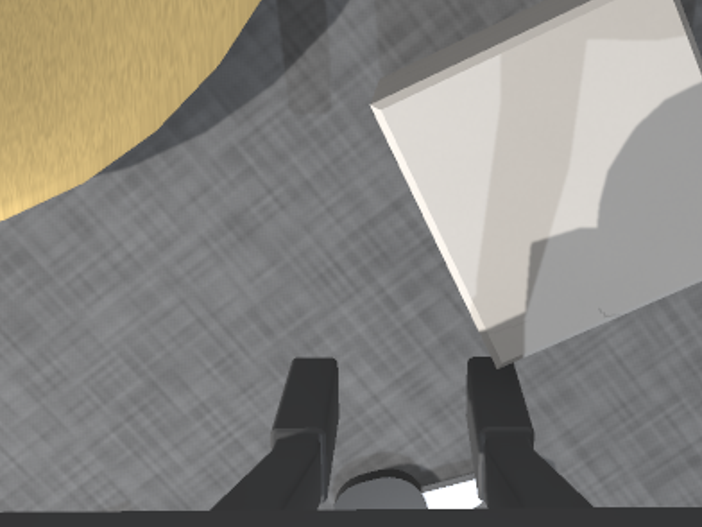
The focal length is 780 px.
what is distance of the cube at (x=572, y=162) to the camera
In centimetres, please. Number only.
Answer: 12.1
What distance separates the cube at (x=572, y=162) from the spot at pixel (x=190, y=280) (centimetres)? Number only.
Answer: 10.0
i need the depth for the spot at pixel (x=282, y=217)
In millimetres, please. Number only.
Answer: 180
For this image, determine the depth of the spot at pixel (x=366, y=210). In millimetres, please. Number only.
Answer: 178
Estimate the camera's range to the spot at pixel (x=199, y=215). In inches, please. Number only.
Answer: 7.2
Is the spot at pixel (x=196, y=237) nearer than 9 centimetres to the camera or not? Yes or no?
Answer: No
